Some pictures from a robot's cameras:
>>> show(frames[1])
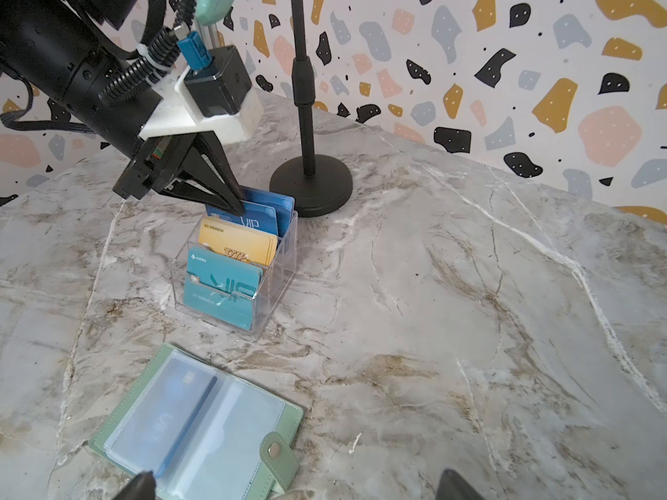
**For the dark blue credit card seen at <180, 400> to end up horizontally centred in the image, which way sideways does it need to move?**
right

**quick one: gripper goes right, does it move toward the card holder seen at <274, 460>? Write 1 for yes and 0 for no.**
0

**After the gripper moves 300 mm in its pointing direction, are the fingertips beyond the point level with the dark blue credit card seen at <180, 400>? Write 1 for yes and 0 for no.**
1

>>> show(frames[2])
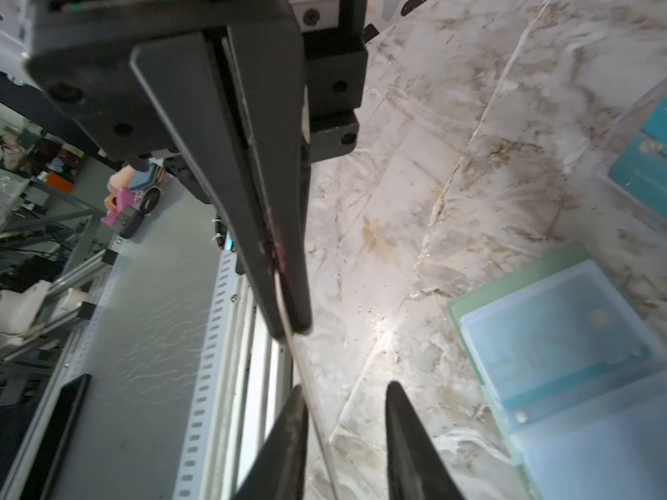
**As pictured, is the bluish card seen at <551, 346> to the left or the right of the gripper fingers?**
right

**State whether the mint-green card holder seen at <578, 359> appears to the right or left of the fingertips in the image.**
right

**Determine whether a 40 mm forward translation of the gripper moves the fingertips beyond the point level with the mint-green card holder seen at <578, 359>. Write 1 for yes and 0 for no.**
0

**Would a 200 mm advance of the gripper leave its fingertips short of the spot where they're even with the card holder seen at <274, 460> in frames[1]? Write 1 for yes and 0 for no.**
0

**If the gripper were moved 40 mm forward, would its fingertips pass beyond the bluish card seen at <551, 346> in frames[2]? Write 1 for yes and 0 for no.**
0

